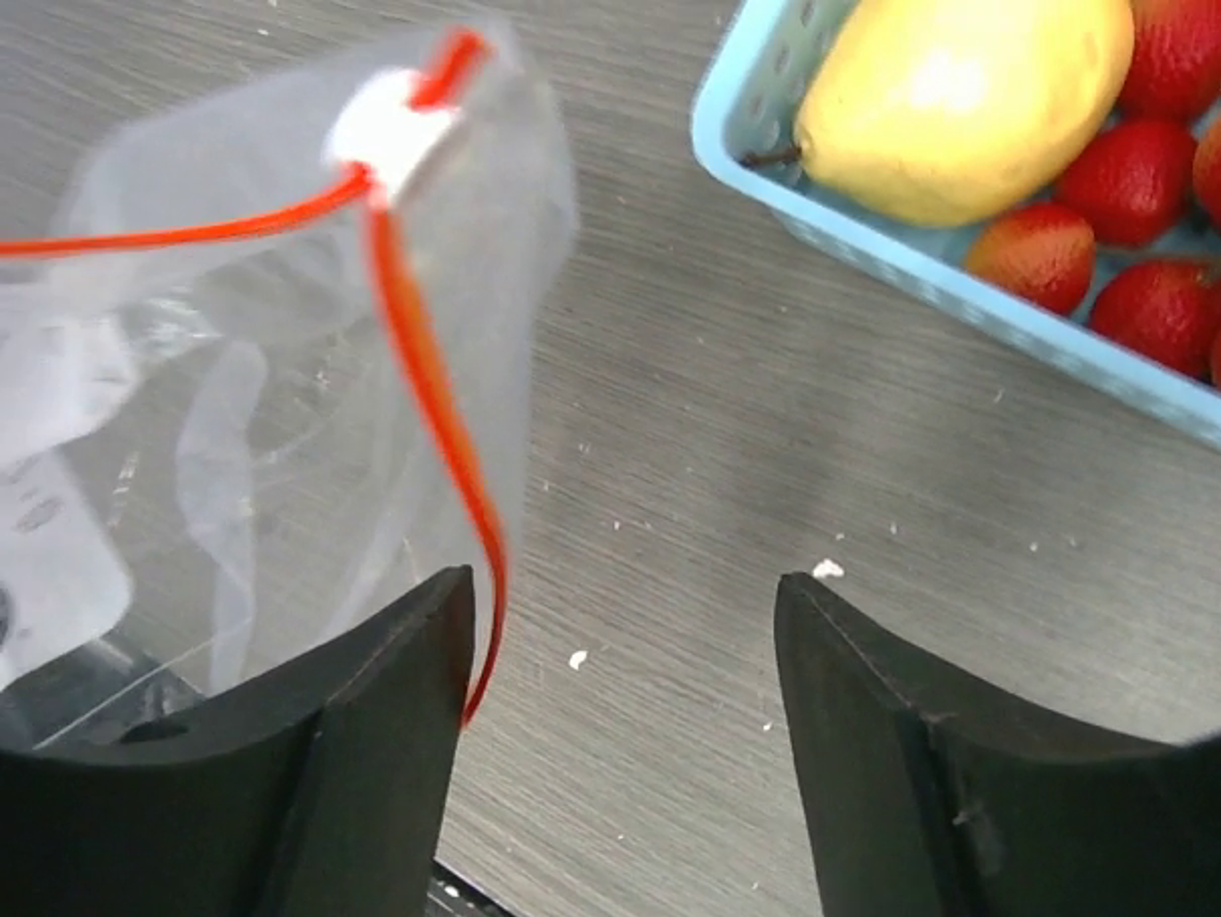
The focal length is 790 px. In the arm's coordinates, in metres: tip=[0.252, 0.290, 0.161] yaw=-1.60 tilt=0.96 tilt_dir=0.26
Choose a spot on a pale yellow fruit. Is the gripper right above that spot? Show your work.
Pale yellow fruit: pixel (947, 109)
Going straight down, the gripper lands at: (783, 552)
Gap right in the image ≈ 0.059 m
Gap up in the image ≈ 0.118 m
Image right, in the arm's axes = (cos(yaw), sin(yaw)) = (cos(-1.60), sin(-1.60)) = (-0.029, -1.000)
Image up, in the arm's axes = (-sin(yaw), cos(yaw)) = (1.000, -0.029)
Move = gap right × image right + gap up × image up = 0.059 × (-0.029, -1.000) + 0.118 × (1.000, -0.029) = (0.116, -0.062) m
Target = tip + move = (0.252, 0.290) + (0.116, -0.062) = (0.368, 0.228) m
Distance to move = √(0.116² + (-0.062)²) = 0.132 m
Lined up (within 0.02 m)? 0.132 ≥ 0.02, so no
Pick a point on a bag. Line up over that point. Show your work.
Bag: pixel (252, 444)
Going straight down, the gripper lands at: (783, 552)
Gap right in the image ≈ -0.254 m
Gap up in the image ≈ 0.048 m
Image right, in the arm's axes = (cos(yaw), sin(yaw)) = (cos(-1.60), sin(-1.60)) = (-0.029, -1.000)
Image up, in the arm's axes = (-sin(yaw), cos(yaw)) = (1.000, -0.029)
Move = gap right × image right + gap up × image up = -0.254 × (-0.029, -1.000) + 0.048 × (1.000, -0.029) = (0.055, 0.253) m
Target = tip + move = (0.252, 0.290) + (0.055, 0.253) = (0.307, 0.543) m
Distance to move = √(0.055² + 0.253²) = 0.259 m
Lined up before the move (within 0.02 m)? 0.259 ≥ 0.02, so no
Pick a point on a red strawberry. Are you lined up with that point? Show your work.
Red strawberry: pixel (1131, 180)
Going straight down, the gripper lands at: (783, 552)
Gap right in the image ≈ 0.106 m
Gap up in the image ≈ 0.106 m
Image right, in the arm's axes = (cos(yaw), sin(yaw)) = (cos(-1.60), sin(-1.60)) = (-0.029, -1.000)
Image up, in the arm's axes = (-sin(yaw), cos(yaw)) = (1.000, -0.029)
Move = gap right × image right + gap up × image up = 0.106 × (-0.029, -1.000) + 0.106 × (1.000, -0.029) = (0.103, -0.109) m
Target = tip + move = (0.252, 0.290) + (0.103, -0.109) = (0.355, 0.181) m
Distance to move = √(0.103² + (-0.109)²) = 0.150 m
Lined up (within 0.02 m)? 0.150 ≥ 0.02, so no
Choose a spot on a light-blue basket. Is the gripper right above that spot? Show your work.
Light-blue basket: pixel (776, 41)
Going straight down, the gripper lands at: (783, 552)
Gap right in the image ≈ 0.016 m
Gap up in the image ≈ 0.142 m
Image right, in the arm's axes = (cos(yaw), sin(yaw)) = (cos(-1.60), sin(-1.60)) = (-0.029, -1.000)
Image up, in the arm's axes = (-sin(yaw), cos(yaw)) = (1.000, -0.029)
Move = gap right × image right + gap up × image up = 0.016 × (-0.029, -1.000) + 0.142 × (1.000, -0.029) = (0.142, -0.020) m
Target = tip + move = (0.252, 0.290) + (0.142, -0.020) = (0.394, 0.270) m
Distance to move = √(0.142² + (-0.020)²) = 0.143 m
Lined up (within 0.02 m)? 0.143 ≥ 0.02, so no
